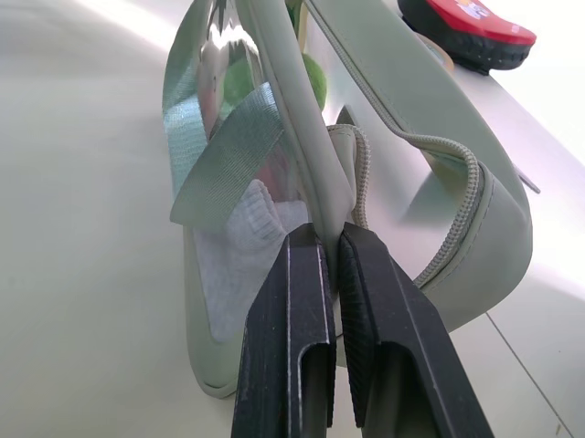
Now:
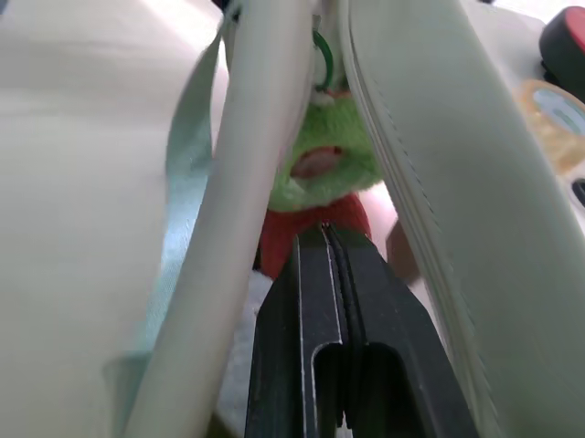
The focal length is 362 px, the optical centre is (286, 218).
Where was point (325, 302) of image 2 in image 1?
on the gripper
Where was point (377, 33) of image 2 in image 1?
out of view
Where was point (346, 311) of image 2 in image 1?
on the gripper
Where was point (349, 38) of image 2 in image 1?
out of view
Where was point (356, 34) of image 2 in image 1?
out of view
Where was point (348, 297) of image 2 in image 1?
on the gripper
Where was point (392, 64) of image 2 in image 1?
out of view
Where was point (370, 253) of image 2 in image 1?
on the gripper
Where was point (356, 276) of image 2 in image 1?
on the gripper
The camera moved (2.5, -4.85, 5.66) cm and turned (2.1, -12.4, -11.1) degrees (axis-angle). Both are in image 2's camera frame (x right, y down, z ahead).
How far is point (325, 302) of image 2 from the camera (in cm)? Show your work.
Match in image 1: it moves with the camera, so can't triangulate
Depth ≈ 6.1 cm
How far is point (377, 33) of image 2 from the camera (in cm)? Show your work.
Match in image 1: out of view, so can't triangulate
Depth ≈ 9.6 cm
